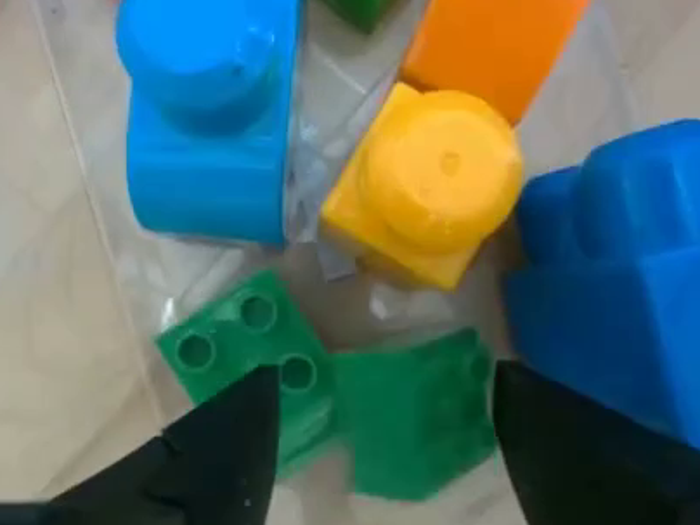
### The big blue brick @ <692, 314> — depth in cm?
8.3 cm.

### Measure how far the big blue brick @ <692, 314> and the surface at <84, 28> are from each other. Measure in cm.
15.2 cm.

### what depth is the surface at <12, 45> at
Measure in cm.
14.5 cm.

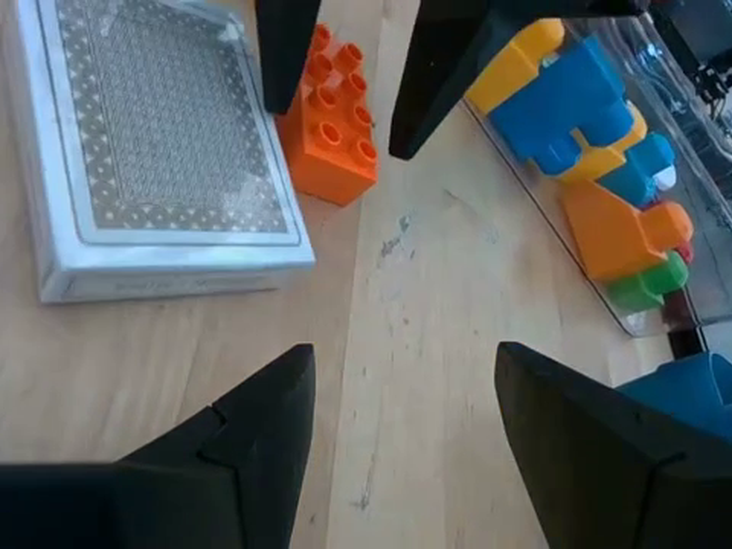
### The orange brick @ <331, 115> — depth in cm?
17.2 cm.

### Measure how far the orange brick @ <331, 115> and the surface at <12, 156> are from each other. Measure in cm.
9.6 cm.

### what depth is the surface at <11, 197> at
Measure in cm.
11.1 cm.

